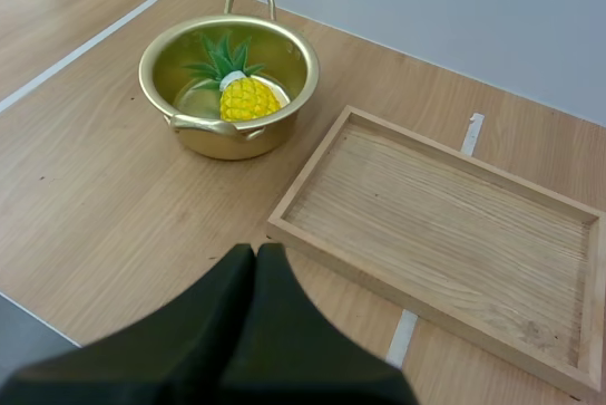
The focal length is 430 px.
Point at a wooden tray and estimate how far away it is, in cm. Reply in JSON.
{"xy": [486, 252], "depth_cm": 36.6}
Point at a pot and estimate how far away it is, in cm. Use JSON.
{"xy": [290, 74], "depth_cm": 45.7}
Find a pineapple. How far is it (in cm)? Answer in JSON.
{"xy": [248, 98], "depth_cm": 39.3}
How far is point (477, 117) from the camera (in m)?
0.484
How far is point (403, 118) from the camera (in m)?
0.474
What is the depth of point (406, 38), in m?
0.534
